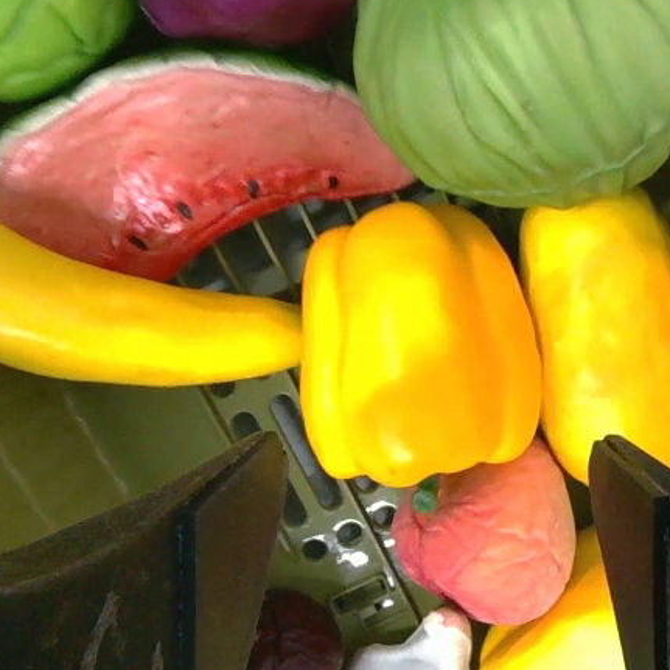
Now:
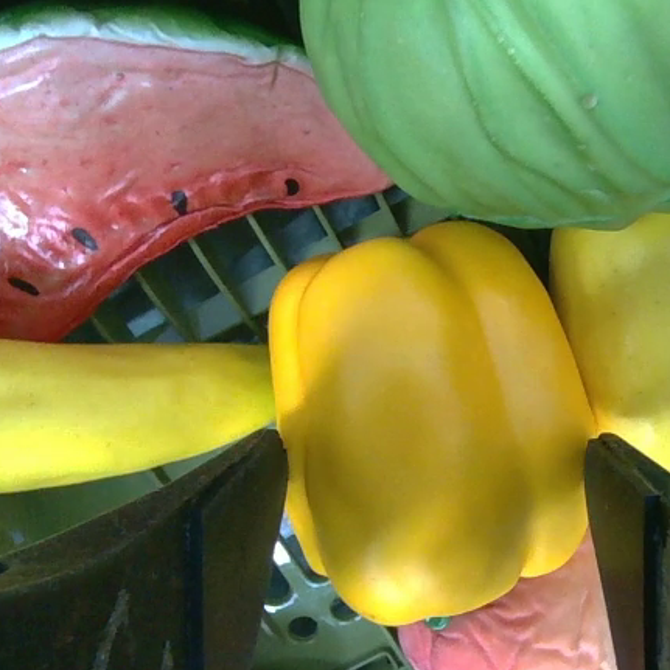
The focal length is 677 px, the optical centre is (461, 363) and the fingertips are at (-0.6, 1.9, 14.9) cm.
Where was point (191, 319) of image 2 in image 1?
[250, 285]
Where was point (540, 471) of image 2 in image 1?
[506, 391]
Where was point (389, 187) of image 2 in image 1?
[402, 187]
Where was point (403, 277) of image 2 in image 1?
[413, 228]
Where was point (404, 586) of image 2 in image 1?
[409, 450]
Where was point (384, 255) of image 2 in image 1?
[400, 213]
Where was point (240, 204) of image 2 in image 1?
[295, 193]
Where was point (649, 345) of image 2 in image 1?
[586, 299]
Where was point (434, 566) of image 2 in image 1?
[425, 438]
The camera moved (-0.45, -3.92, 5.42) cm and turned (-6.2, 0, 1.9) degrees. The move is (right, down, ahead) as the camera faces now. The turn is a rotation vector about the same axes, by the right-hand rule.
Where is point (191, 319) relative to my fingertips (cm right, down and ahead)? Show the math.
Same point in image 1: (250, 285)
Lens distortion: small
Without the rotation = (250, 285) rotated by (6.2, 0, -1.9) degrees = (242, 217)
Parallax in y = 217 - 319 = -102 px
Pixels from centre = 217 - 363 = -146 px
Depth = (focal length * move down - pixels from centre * move ahead) / parallax = (677 * (-3.92) - (-146) * 5.42) / (-102) = (-2653.84 - (-791.32)) / (-102) = -1862.52 / (-102) = 18.3 cm
Right of the camera = (x - centre x) * depth / focal length = (191 - 461) * 18.3 / 677 = -7.3 cm
Down from the camera = (y - centre y) * depth / focal length = (319 - 363) * 18.3 / 677 = -1.2 cm
From the fingertips = (right, down, depth) - fingertips = (-7.3, -1.2, 18.3) - (-0.6, 1.9, 14.9) = (-6.7, -3.1, 3.4) cm
Is that point where the fingertips would close? no
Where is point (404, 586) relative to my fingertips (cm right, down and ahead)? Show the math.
Same point in image 1: (409, 450)
Lens distortion: small
Without the rotation = (409, 450) rotated by (6.2, 0, -1.9) degrees = (411, 378)
Parallax in y = 378 - 586 = -208 px
Pixels from centre = 378 - 363 = 15 px
Depth = (focal length * move down - pixels from centre * move ahead) / parallax = (677 * (-3.92) - 15 * 5.42) / (-208) = (-2653.84 - 81.3) / (-208) = -2735.14 / (-208) = 13.1 cm
Right of the camera = (x - centre x) * depth / focal length = (404 - 461) * 13.1 / 677 = -1.1 cm
Down from the camera = (y - centre y) * depth / focal length = (586 - 363) * 13.1 / 677 = 4.3 cm
From the fingertips = (right, down, depth) - fingertips = (-1.1, 4.3, 13.1) - (-0.6, 1.9, 14.9) = (-0.5, 2.4, -1.8) cm
Is that point where the fingertips would close? maybe
